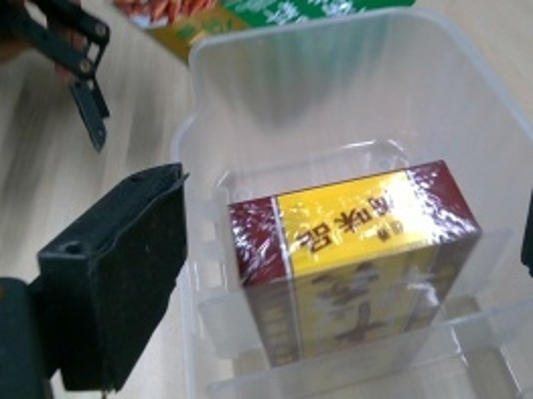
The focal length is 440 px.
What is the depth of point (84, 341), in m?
0.064
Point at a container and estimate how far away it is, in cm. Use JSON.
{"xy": [357, 96], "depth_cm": 25.2}
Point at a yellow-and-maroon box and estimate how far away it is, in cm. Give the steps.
Position in the image: (355, 246)
Endpoints: (244, 286), (480, 236)
Apparent size = √((480 - 244)² + (286 - 236)²) = 241 px
True size ≈ 5.7 cm
Depth = focal length × true size / apparent size = 440 × 5.7 / 241 = 10.4 cm
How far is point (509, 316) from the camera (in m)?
0.165
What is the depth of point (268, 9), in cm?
36.5
